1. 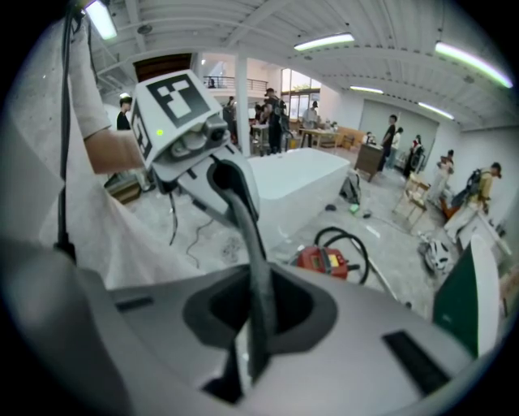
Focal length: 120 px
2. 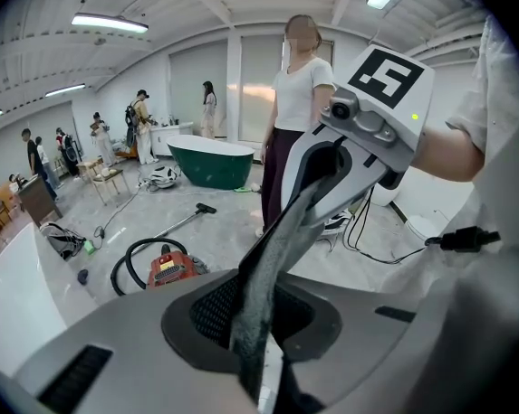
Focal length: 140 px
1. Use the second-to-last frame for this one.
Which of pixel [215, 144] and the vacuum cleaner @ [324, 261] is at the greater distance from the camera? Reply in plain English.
Of pixel [215, 144] and the vacuum cleaner @ [324, 261], the more remote from the camera is the vacuum cleaner @ [324, 261].
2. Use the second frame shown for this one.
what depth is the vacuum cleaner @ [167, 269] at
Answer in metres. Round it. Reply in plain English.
Looking through the camera, the vacuum cleaner @ [167, 269] is about 0.44 metres away.
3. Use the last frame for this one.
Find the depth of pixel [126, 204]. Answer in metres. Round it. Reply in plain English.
Along the camera's viewing axis, pixel [126, 204] is 1.36 metres out.
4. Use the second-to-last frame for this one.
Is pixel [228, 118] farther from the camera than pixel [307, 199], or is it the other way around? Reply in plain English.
Between pixel [228, 118] and pixel [307, 199], the object deeper in the scene is pixel [228, 118].
